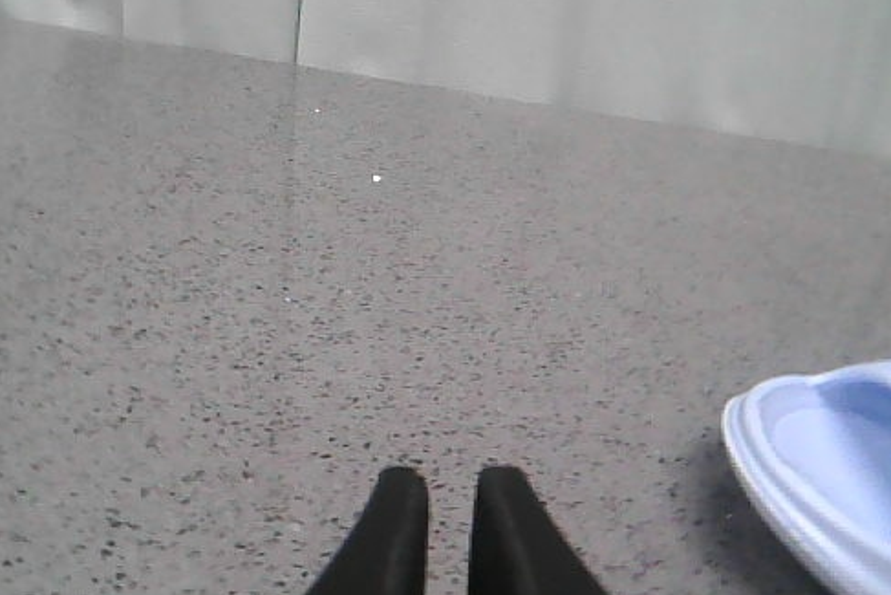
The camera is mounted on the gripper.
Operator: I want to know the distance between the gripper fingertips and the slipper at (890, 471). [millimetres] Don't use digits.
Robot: one hundred seventy-seven millimetres
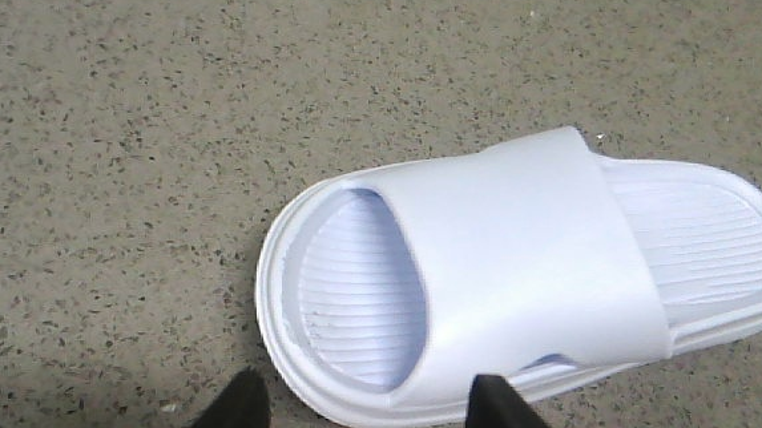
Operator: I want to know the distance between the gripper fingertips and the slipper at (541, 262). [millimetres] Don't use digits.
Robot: one hundred sixteen millimetres
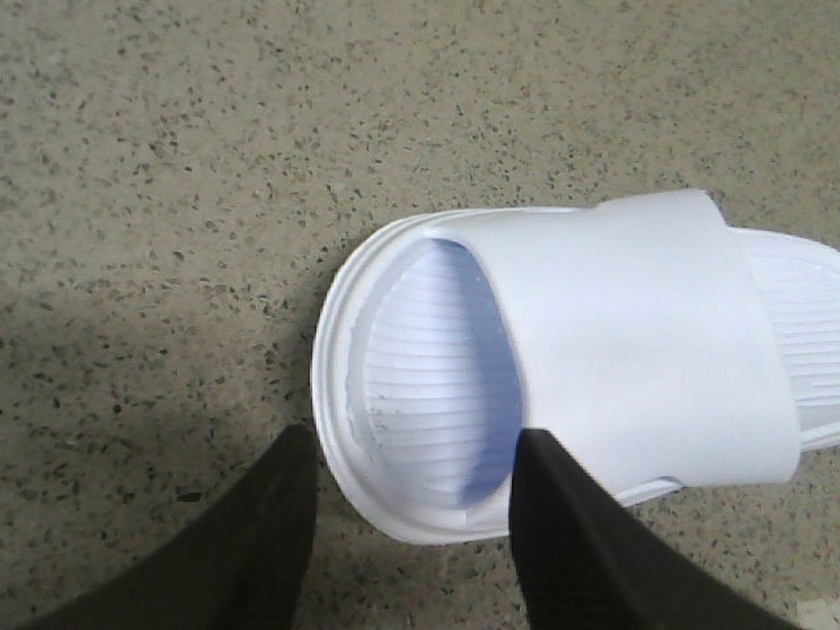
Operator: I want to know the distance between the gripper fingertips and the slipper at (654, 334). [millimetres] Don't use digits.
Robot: ninety-one millimetres
